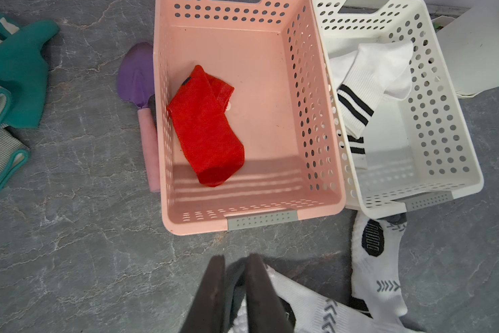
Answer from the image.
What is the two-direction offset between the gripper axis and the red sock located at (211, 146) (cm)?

2.6 cm to the left, 5.7 cm down

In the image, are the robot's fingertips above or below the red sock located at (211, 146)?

below

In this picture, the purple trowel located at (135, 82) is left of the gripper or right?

left

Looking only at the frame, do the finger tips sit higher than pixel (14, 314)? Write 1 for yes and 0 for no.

1

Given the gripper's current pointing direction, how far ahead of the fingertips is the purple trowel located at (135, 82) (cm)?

24.3 cm

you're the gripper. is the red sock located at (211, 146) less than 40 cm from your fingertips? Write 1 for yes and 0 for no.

1

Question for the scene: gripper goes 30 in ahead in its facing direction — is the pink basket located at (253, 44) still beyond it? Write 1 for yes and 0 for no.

0

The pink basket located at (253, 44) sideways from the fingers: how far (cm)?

3.9 cm to the right

